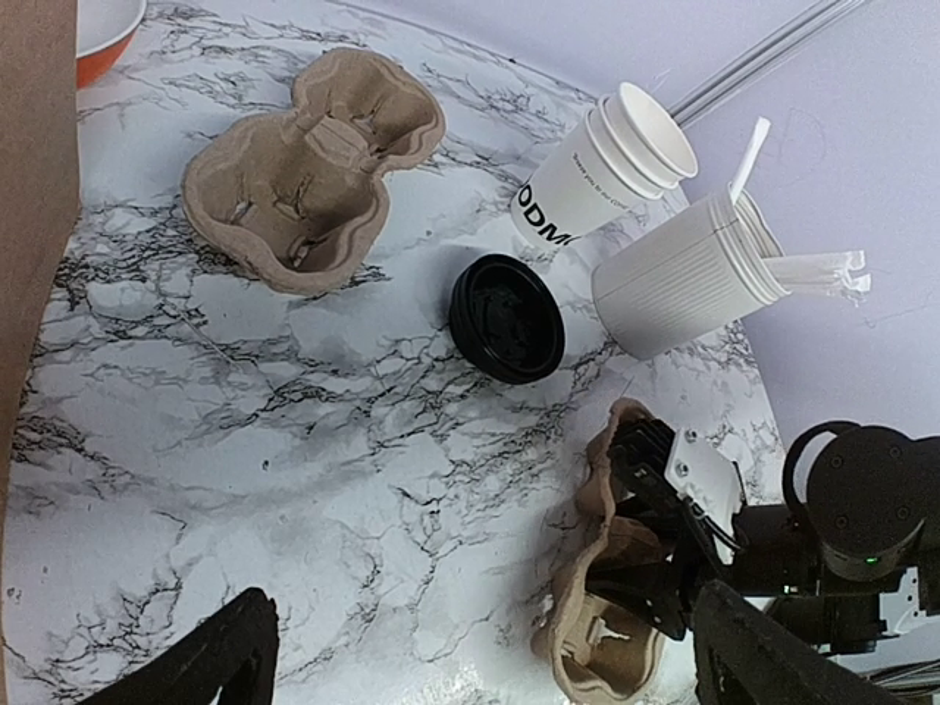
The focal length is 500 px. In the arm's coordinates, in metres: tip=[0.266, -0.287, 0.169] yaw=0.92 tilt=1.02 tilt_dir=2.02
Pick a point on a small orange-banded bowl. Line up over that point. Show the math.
Small orange-banded bowl: pixel (109, 22)
Where the gripper would land: (289, 586)
Gap right in the image: about -0.202 m
Gap up in the image: about 0.303 m
Image right, in the arm's axes = (cos(yaw), sin(yaw)) = (cos(0.92), sin(0.92)) = (0.606, 0.796)
Image up, in the arm's axes = (-sin(yaw), cos(yaw)) = (-0.796, 0.606)
Move = gap right * image right + gap up * image up = -0.202 * (0.606, 0.796) + 0.303 * (-0.796, 0.606) = (-0.364, 0.023) m
New position = tip + move = (0.266, -0.287) + (-0.364, 0.023) = (-0.098, -0.264) m
Length of the move = sqrt((-0.364)^2 + 0.023^2) = 0.365 m
Lined up already (within 0.02 m)? 0.365 >= 0.02, so no
